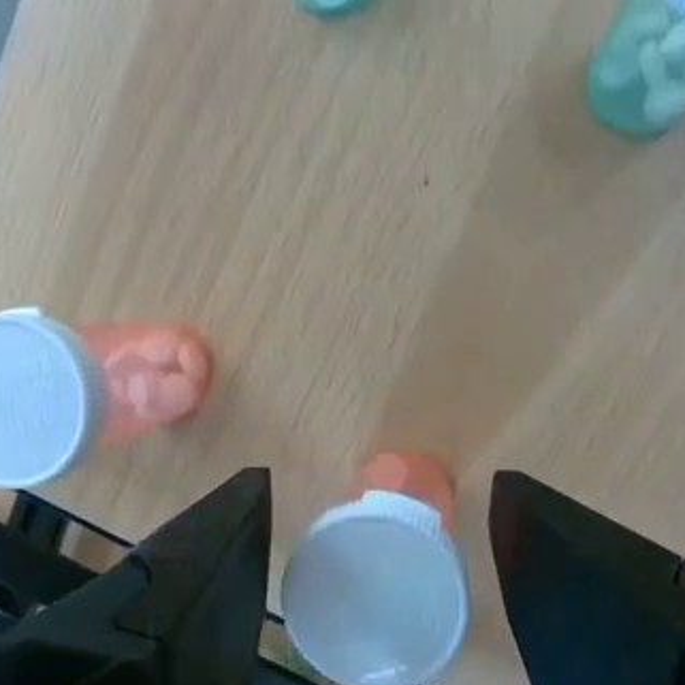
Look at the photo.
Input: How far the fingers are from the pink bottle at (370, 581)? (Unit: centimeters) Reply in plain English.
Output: The Euclidean distance from the gripper fingertips to the pink bottle at (370, 581) is 1.8 cm.
